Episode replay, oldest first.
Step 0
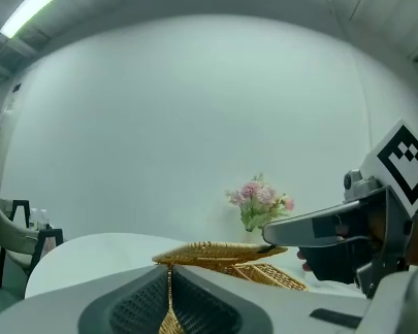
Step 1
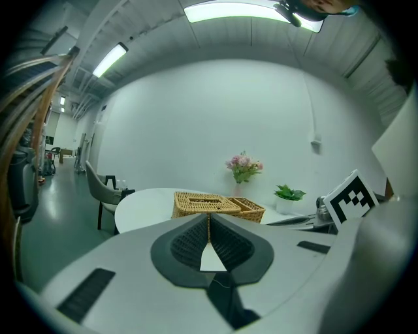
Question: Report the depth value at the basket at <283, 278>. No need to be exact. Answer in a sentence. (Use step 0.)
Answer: The camera is 320 millimeters from the basket at <283, 278>.

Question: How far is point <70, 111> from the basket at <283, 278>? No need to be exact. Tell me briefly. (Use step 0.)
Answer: Close to 1507 millimeters.

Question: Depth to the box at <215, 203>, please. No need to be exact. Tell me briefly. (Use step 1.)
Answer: About 281 millimeters from the camera.

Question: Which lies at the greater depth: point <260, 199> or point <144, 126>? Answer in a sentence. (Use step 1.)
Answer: Point <144, 126> is further.

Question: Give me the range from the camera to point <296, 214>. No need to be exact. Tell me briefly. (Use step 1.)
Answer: 543 millimeters.

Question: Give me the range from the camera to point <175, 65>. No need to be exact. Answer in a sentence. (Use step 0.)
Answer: Its depth is about 858 millimeters.

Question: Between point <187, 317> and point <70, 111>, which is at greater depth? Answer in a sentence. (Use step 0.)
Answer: Point <70, 111> is farther.

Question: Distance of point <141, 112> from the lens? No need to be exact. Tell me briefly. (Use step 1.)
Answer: Around 1058 millimeters.

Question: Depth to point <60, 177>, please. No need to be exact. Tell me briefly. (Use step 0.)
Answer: Approximately 765 millimeters.

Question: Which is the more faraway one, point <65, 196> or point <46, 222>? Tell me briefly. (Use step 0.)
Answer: Probably point <65, 196>.

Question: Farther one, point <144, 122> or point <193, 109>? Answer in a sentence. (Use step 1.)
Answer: Point <144, 122>, it's more distant.

